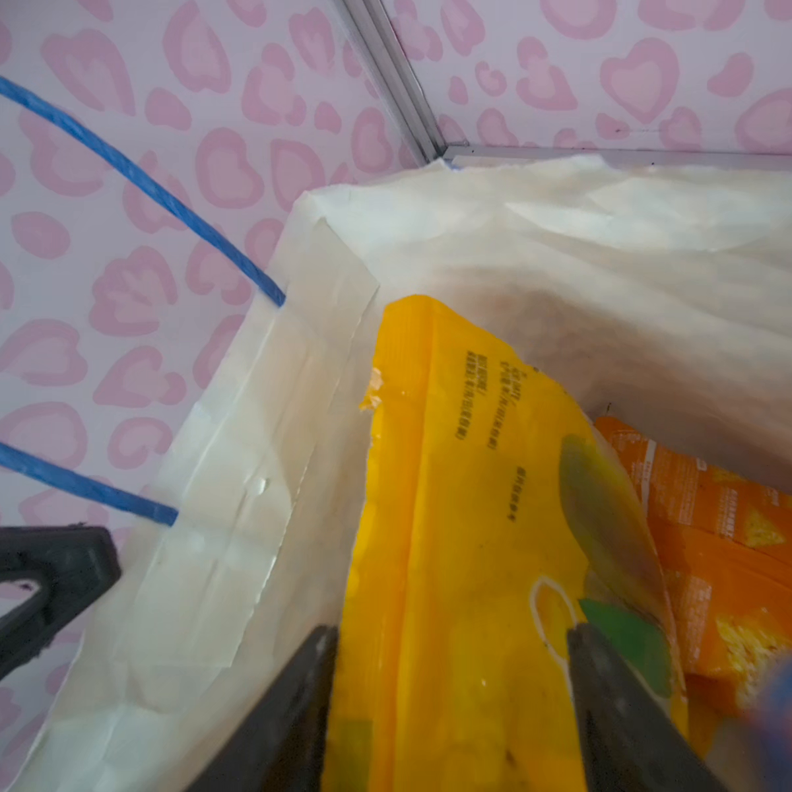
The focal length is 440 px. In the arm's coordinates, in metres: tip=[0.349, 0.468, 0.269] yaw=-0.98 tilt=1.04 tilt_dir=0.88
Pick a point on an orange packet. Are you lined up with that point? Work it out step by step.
Orange packet: pixel (746, 548)
Spot straight below the gripper: (444, 651)
Gap right in the image ≈ 0.083 m
Gap up in the image ≈ 0.042 m
Image right, in the arm's axes = (cos(yaw), sin(yaw)) = (cos(-0.98), sin(-0.98)) = (0.557, -0.830)
Image up, in the arm's axes = (-sin(yaw), cos(yaw)) = (0.830, 0.557)
Move = gap right × image right + gap up × image up = 0.083 × (0.557, -0.830) + 0.042 × (0.830, 0.557) = (0.081, -0.045) m
New position = tip + move = (0.349, 0.468) + (0.081, -0.045) = (0.430, 0.423) m
Length of the move = √(0.081² + (-0.045)²) = 0.093 m
Lined up (within 0.02 m)? 0.093 ≥ 0.02, so no
